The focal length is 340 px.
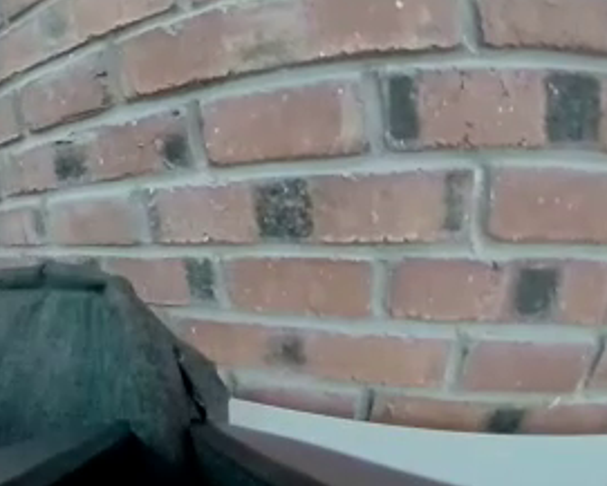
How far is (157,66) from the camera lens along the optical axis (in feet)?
0.707

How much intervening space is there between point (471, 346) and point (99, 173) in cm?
32.6

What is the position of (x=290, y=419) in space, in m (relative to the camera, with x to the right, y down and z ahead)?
(-0.004, 0.153, 0.283)

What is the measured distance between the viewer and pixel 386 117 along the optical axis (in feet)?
0.713

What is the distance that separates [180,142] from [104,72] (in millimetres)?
88

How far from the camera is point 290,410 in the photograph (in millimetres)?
292

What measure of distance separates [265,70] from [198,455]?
217 millimetres

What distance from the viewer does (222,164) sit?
236 mm

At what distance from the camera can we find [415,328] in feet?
0.852

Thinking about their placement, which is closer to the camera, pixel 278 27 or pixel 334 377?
pixel 278 27

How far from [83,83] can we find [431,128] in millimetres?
258

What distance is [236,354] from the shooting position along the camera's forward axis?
0.288 metres

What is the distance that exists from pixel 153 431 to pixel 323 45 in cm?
22.4

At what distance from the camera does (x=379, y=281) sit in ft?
0.825

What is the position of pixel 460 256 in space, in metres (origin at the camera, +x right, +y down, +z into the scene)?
(0.106, 0.008, 0.240)

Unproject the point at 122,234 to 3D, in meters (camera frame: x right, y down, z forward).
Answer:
(-0.154, -0.009, 0.264)

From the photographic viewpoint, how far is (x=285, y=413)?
11.37 inches

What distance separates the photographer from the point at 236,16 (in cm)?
20.3

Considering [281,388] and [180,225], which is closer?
[180,225]

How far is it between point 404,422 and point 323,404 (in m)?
0.071
